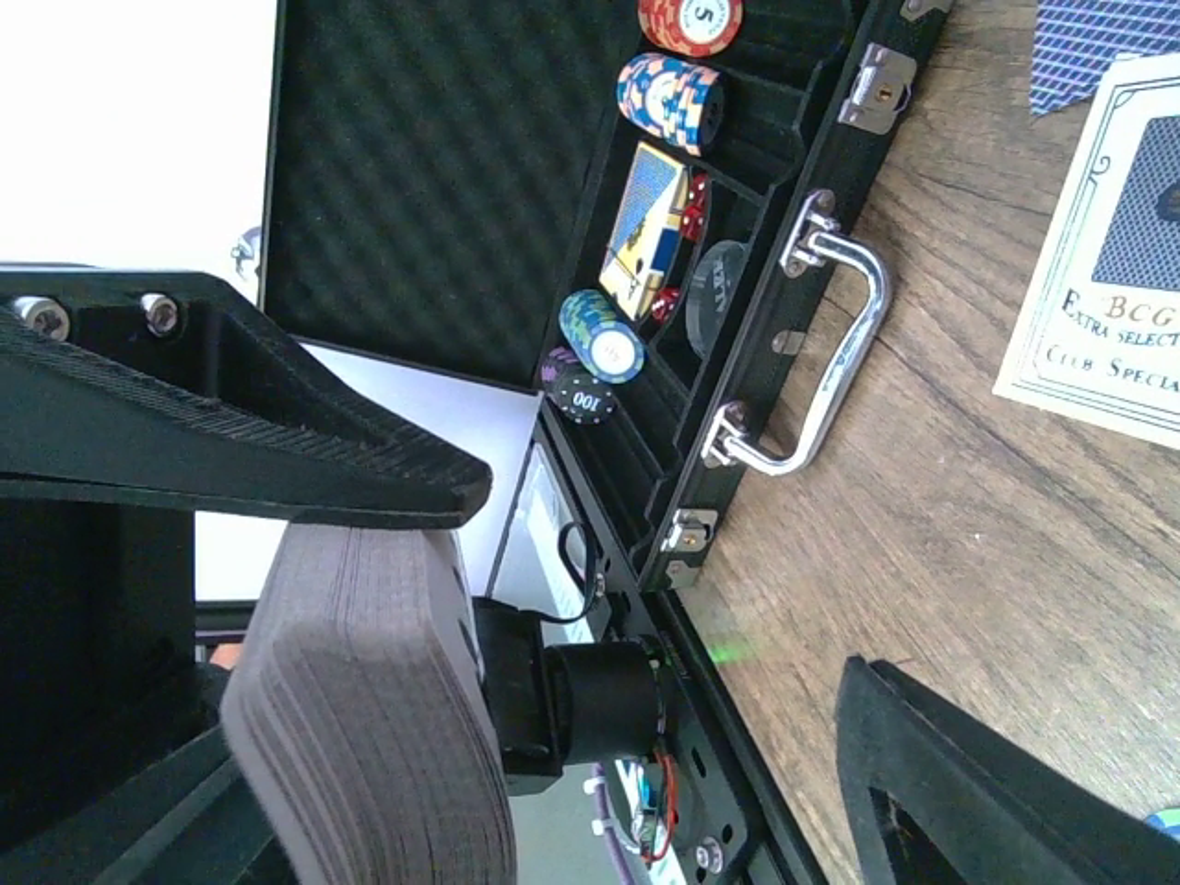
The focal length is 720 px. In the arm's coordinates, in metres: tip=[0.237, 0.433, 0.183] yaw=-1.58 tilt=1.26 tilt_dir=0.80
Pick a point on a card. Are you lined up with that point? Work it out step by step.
Card: pixel (1092, 354)
Spot straight below the gripper: right of the picture
Error right in the picture ≈ -0.013 m
Error up in the picture ≈ 0.081 m
Picture right, in the arm's axes = (cos(yaw), sin(yaw)) = (cos(-1.58), sin(-1.58)) = (-0.009, -1.000)
Picture up, in the arm's axes = (-sin(yaw), cos(yaw)) = (1.000, -0.009)
Move = error right × picture right + error up × picture up = -0.013 × (-0.009, -1.000) + 0.081 × (1.000, -0.009) = (0.081, 0.012) m
New position = tip + move = (0.237, 0.433) + (0.081, 0.012) = (0.318, 0.445) m
Distance to move = √(0.081² + 0.012²) = 0.082 m
Lined up (within 0.02 m)? 0.082 ≥ 0.02, so no
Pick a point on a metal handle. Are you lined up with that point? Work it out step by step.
Metal handle: pixel (817, 240)
Spot straight below the gripper: right of the picture
Error right in the picture ≈ -0.098 m
Error up in the picture ≈ 0.161 m
Picture right, in the arm's axes = (cos(yaw), sin(yaw)) = (cos(-1.58), sin(-1.58)) = (-0.009, -1.000)
Picture up, in the arm's axes = (-sin(yaw), cos(yaw)) = (1.000, -0.009)
Move = error right × picture right + error up × picture up = -0.098 × (-0.009, -1.000) + 0.161 × (1.000, -0.009) = (0.162, 0.097) m
New position = tip + move = (0.237, 0.433) + (0.162, 0.097) = (0.399, 0.530) m
Distance to move = √(0.162² + 0.097²) = 0.189 m
Lined up (within 0.02 m)? 0.189 ≥ 0.02, so no
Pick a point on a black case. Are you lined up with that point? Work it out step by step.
Black case: pixel (452, 146)
Spot straight below the gripper: right of the picture
Error right in the picture ≈ -0.299 m
Error up in the picture ≈ 0.317 m
Picture right, in the arm's axes = (cos(yaw), sin(yaw)) = (cos(-1.58), sin(-1.58)) = (-0.009, -1.000)
Picture up, in the arm's axes = (-sin(yaw), cos(yaw)) = (1.000, -0.009)
Move = error right × picture right + error up × picture up = -0.299 × (-0.009, -1.000) + 0.317 × (1.000, -0.009) = (0.320, 0.296) m
New position = tip + move = (0.237, 0.433) + (0.320, 0.296) = (0.557, 0.729) m
Distance to move = √(0.320² + 0.296²) = 0.436 m
Lined up (within 0.02 m)? 0.436 ≥ 0.02, so no
